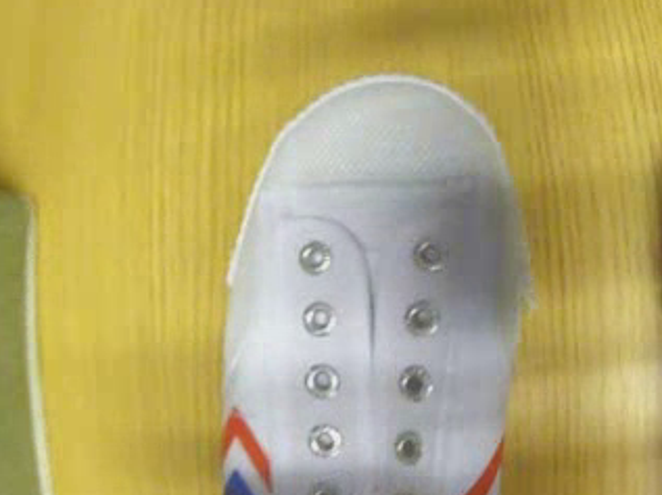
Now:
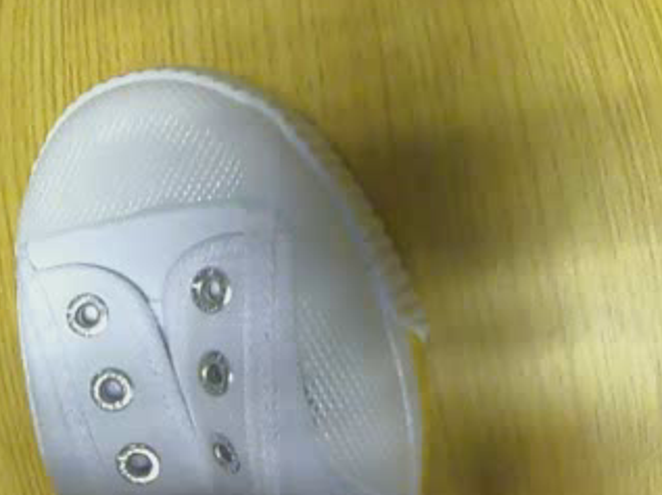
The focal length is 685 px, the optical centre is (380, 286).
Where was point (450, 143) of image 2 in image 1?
out of view
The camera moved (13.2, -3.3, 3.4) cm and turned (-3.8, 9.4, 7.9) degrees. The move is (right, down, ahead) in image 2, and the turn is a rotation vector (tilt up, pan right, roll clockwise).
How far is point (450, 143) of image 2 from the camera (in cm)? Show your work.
Match in image 1: out of view, so can't triangulate
Depth by eye: about 16.2 cm
